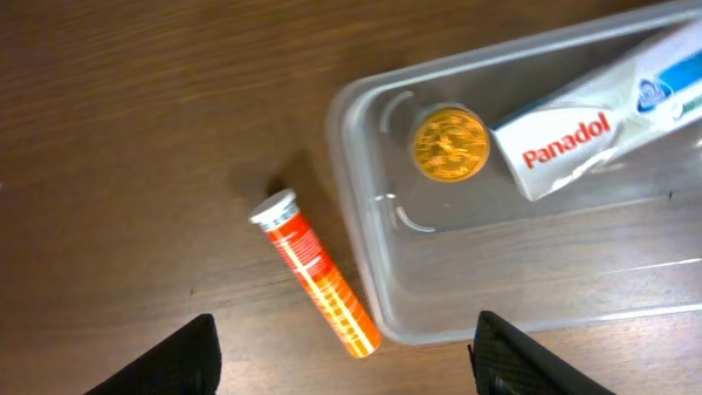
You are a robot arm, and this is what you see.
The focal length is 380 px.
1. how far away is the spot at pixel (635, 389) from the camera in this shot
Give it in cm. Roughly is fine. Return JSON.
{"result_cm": 31}
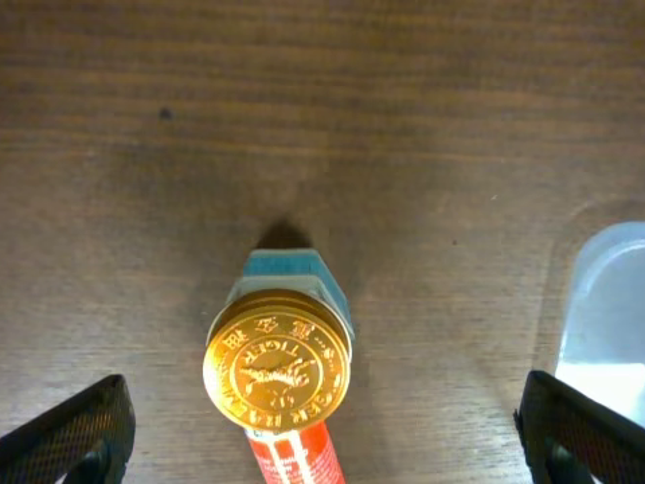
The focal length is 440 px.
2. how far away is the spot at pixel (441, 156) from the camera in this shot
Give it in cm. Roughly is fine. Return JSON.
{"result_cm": 16}
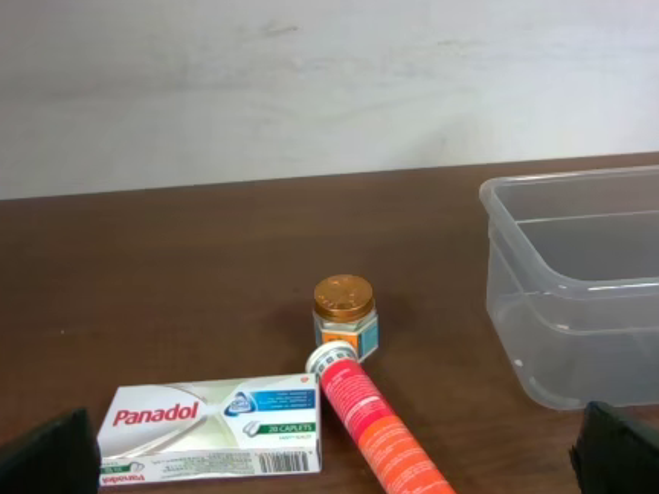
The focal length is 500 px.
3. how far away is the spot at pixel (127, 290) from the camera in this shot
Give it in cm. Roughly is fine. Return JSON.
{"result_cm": 44}
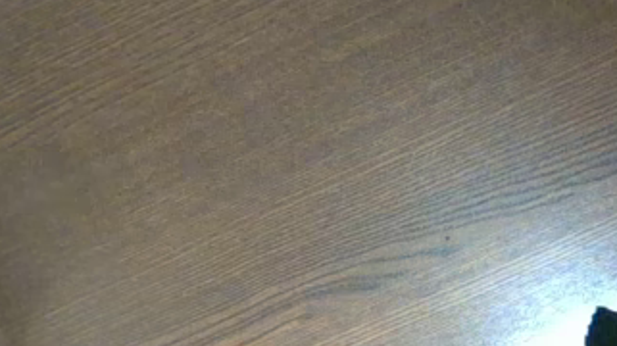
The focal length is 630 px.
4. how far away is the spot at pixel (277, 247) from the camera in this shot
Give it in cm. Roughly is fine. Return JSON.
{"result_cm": 38}
